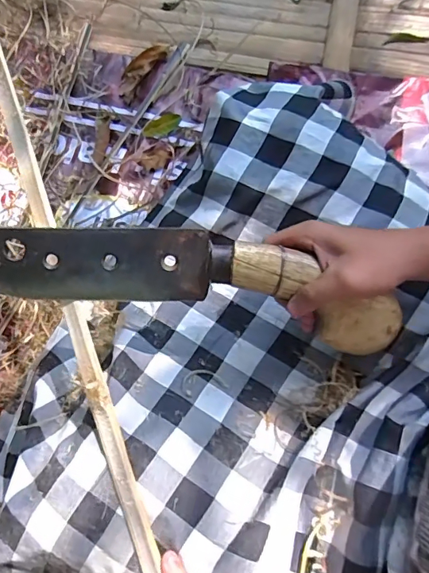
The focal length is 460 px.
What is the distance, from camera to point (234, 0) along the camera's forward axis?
754 millimetres

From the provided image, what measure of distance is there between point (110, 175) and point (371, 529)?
51.6 cm

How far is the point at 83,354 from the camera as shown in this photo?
41.5 centimetres

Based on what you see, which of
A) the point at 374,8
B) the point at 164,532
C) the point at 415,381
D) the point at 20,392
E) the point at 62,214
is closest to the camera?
the point at 164,532

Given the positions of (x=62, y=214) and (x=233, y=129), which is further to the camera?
(x=62, y=214)

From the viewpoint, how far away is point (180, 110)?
697 mm

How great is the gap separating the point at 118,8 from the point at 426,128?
51.9 centimetres

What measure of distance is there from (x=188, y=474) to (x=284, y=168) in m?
0.301

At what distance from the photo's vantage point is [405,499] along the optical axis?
15.95 inches

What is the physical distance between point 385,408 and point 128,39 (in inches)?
25.87

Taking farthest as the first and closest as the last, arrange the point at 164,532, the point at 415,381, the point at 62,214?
the point at 62,214
the point at 415,381
the point at 164,532

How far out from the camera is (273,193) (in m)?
0.473

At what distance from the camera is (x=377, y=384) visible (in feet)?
1.439

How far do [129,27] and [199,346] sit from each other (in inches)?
22.02

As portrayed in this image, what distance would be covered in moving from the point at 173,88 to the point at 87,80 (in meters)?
0.137

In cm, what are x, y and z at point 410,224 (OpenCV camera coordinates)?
(18.7, -6.3, 48.1)

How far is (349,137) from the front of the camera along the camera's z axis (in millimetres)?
483

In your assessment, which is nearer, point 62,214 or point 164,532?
point 164,532

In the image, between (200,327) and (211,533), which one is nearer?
(211,533)

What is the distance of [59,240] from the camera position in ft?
1.287

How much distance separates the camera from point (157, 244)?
39.7cm

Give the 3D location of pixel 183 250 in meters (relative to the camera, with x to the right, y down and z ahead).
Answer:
(-0.028, -0.032, 0.400)

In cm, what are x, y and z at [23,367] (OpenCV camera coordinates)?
(-25.5, 10.7, 59.6)
